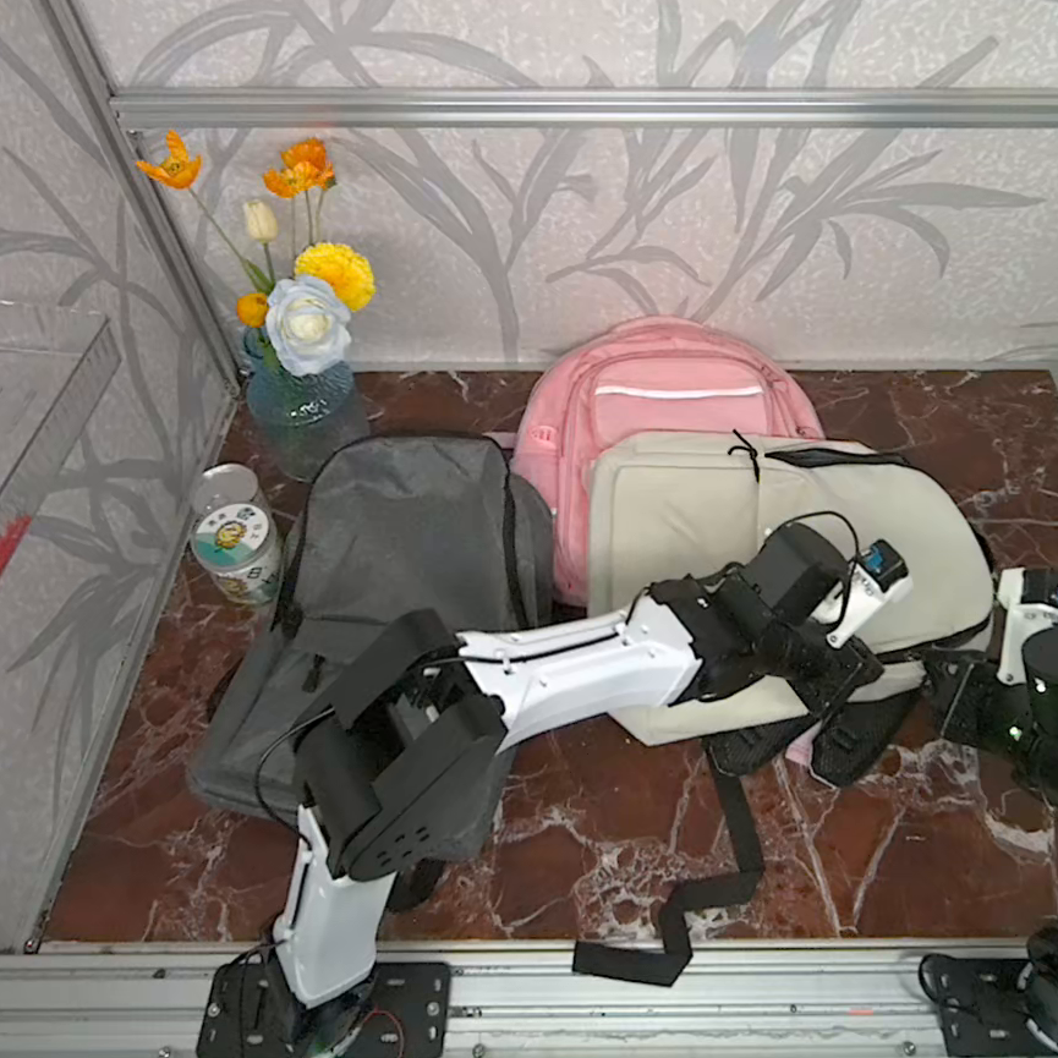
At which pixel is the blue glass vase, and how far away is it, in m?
(280, 396), 1.035 m
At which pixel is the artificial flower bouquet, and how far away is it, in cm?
(303, 301), 82.0 cm
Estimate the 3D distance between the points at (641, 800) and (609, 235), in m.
0.653
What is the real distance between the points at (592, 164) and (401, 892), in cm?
78.4
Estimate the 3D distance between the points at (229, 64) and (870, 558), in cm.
81.1
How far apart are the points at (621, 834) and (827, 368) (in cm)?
67.5
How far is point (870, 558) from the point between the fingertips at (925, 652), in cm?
10.7
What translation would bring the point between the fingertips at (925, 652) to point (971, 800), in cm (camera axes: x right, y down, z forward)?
7.7, 16.4, 9.7
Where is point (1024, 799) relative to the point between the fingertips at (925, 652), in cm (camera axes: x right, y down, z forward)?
12.8, 16.3, 9.7
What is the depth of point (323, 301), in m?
0.813
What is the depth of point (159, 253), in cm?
108.4
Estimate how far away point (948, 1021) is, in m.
0.742
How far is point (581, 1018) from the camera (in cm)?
76.1
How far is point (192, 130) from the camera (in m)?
0.994
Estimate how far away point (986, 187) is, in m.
1.069
